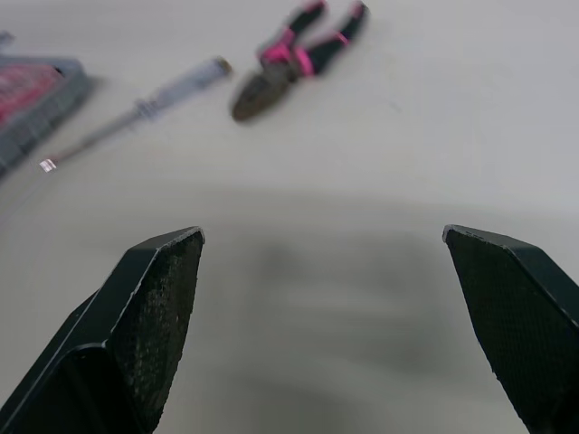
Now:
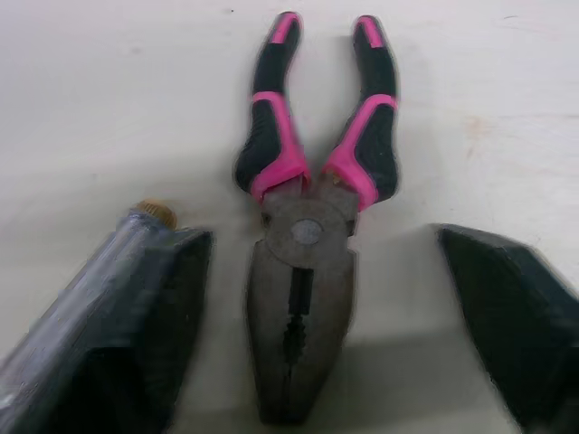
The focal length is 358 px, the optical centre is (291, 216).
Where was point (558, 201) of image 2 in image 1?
[410, 97]
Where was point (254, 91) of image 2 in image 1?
[281, 31]
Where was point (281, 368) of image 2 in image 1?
[243, 109]
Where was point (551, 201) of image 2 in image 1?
[406, 97]
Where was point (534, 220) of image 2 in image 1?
[392, 102]
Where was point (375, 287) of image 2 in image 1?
[301, 113]
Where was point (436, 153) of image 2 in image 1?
[363, 72]
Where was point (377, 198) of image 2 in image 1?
[311, 72]
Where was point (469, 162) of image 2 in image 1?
[377, 77]
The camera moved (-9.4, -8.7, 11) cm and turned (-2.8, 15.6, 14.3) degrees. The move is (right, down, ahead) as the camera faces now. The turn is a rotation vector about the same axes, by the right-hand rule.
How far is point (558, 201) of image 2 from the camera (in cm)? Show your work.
Same point in image 1: (410, 97)
Lens distortion: small
With the camera's turn undone = (410, 97) rotated by (2.8, -15.6, -14.3) degrees = (277, 69)
Shift in x = 277 − 558 = -281 px
Pixels from centre = 277 − 291 = -14 px
Depth = (focal length × move right − pixels from centre × move ahead) ÷ shift = (358 × (-9.4) − (-14) × 11) ÷ (-281) = (-3365.2 − (-154)) ÷ (-281) = -3211.2 ÷ (-281) = 11.4 cm
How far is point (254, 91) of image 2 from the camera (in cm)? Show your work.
Same point in image 1: (281, 31)
Lens distortion: small
With the camera's turn undone = (281, 31) rotated by (2.8, -15.6, -14.3) degrees = (126, 17)
Shift in x = 126 − 254 = -128 px
Pixels from centre = 126 − 291 = -165 px
Depth = (focal length × move right − pixels from centre × move ahead) ÷ shift = (358 × (-9.4) − (-165) × 11) ÷ (-128) = (-3365.2 − (-1815)) ÷ (-128) = -1550.2 ÷ (-128) = 12.1 cm
